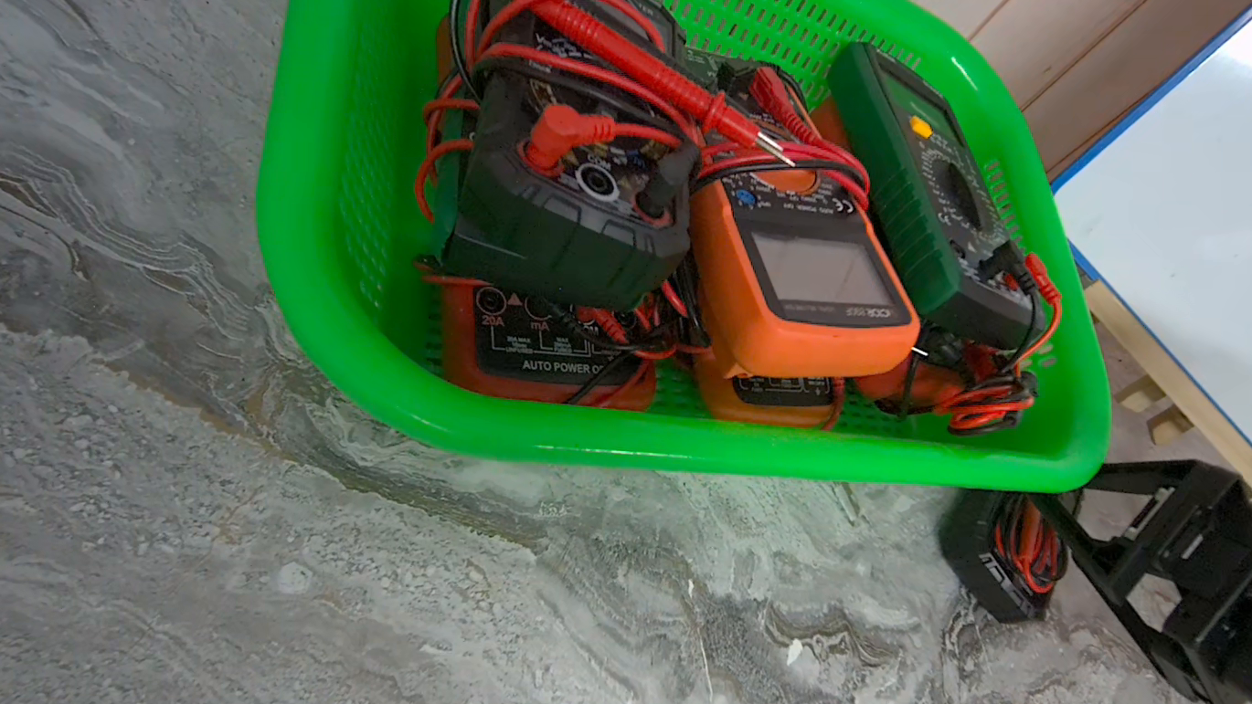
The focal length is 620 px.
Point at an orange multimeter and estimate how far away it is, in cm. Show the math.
Location: (508, 350)
Opposite edges: (443, 335), (632, 356)
Size in pixels = √((632 − 443)² + (356 − 335)²) = 190 px
Real size ≈ 7.2 cm
Depth = focal length × real size / size in pixels = 620 × 7.2 / 190 = 23.5 cm
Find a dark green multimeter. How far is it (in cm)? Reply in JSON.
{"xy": [935, 213], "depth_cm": 27.9}
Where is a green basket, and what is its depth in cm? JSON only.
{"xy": [764, 0], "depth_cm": 32.1}
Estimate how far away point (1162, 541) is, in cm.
25.1
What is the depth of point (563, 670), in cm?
24.6
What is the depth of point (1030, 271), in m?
0.278
